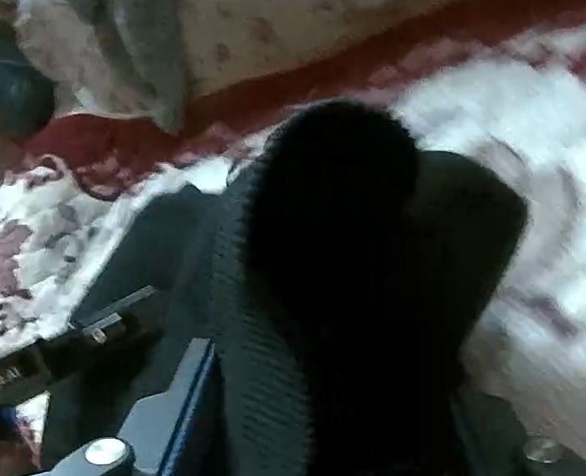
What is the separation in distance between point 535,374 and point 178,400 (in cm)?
10.1

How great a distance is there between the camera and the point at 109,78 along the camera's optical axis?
0.74 metres

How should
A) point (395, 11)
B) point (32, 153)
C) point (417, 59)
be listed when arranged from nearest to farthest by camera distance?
point (417, 59), point (395, 11), point (32, 153)

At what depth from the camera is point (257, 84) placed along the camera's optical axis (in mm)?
524

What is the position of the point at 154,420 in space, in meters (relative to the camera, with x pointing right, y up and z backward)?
(-0.026, -0.034, -0.089)

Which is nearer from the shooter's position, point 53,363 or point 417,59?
point 53,363

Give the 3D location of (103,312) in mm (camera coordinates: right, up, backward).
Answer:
(-85, -33, -216)

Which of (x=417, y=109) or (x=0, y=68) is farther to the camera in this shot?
(x=0, y=68)

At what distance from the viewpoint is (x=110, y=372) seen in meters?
0.22

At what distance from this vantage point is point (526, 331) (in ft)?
0.47

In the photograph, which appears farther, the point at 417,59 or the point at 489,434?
the point at 417,59

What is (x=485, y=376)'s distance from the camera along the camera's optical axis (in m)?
0.15

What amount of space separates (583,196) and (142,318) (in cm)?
18.6

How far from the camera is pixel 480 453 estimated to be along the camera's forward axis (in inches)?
3.12

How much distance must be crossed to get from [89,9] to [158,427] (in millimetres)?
698

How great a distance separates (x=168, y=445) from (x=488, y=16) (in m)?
0.32

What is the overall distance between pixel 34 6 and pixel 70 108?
22.6 centimetres

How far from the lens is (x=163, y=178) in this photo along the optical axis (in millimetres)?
555

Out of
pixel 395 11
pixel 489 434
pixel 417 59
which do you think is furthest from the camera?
pixel 395 11

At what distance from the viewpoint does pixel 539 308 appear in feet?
0.48

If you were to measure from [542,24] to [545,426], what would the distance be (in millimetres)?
228

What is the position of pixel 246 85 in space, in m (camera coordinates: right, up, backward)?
(-0.051, 0.166, -0.540)

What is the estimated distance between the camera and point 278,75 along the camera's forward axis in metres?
0.51
